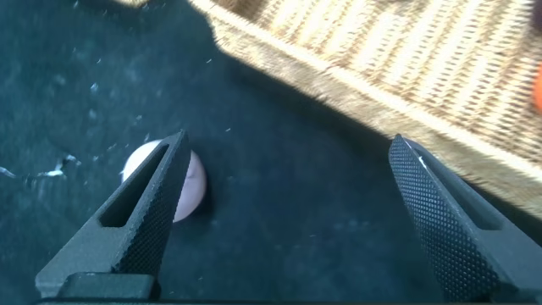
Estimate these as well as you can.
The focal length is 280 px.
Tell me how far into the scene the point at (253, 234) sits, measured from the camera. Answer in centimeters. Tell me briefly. Approximately 23.9 centimetres.
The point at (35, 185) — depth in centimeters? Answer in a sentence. It's about 28.1 centimetres away.
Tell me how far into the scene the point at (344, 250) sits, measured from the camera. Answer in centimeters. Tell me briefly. Estimated at 22.4 centimetres.
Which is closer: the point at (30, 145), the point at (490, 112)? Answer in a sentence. The point at (490, 112) is closest.
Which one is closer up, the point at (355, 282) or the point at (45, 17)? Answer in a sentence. It's the point at (355, 282).
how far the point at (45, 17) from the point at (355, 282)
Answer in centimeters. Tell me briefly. Somewhere around 43.2 centimetres.
